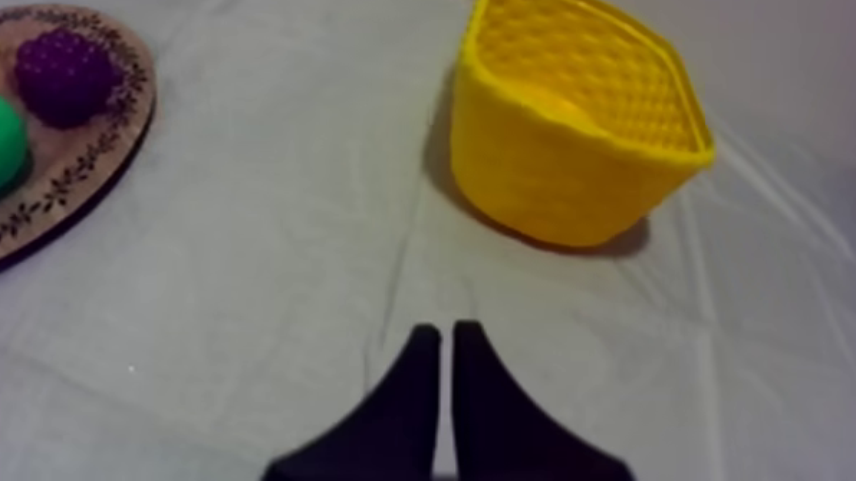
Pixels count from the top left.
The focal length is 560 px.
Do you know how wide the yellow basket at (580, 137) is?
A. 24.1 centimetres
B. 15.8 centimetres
B
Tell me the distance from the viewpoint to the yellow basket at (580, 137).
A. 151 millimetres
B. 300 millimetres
B
